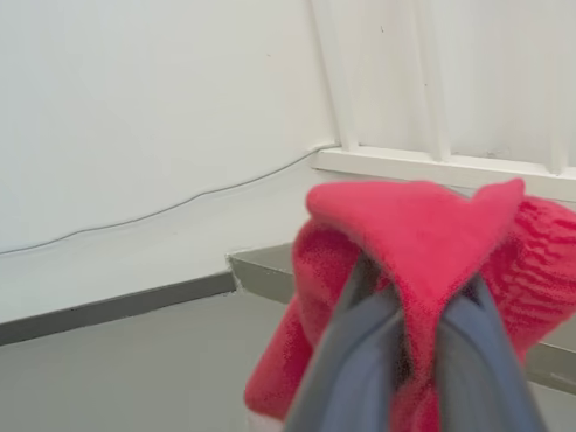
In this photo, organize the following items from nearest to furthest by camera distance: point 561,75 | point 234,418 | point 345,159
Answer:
point 561,75, point 234,418, point 345,159

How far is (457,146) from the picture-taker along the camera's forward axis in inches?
40.92

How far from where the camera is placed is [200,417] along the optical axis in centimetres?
87.4

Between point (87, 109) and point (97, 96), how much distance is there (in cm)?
2.8

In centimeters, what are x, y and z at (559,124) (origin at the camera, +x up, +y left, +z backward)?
(12.1, -36.0, -71.2)

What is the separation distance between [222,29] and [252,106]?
0.447 feet

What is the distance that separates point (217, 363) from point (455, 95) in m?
0.61

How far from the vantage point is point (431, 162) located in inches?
34.27

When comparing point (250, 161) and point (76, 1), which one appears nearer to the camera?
point (76, 1)

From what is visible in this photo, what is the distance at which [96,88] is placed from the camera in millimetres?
965

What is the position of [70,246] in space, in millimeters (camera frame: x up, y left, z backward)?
(-52, 373, -1090)

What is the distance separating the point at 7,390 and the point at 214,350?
13.41 inches

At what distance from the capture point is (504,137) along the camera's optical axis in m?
1.03

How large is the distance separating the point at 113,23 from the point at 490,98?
647mm

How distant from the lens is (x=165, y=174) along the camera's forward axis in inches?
41.05

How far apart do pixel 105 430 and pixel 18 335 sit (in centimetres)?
35.7

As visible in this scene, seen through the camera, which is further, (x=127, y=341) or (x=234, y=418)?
(x=127, y=341)

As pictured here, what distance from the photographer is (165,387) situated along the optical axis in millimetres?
946

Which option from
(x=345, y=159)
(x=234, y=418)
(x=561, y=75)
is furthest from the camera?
(x=345, y=159)

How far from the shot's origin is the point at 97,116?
0.99m

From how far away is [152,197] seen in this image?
106.2cm

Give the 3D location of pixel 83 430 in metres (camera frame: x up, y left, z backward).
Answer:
(-0.307, 0.288, -0.909)
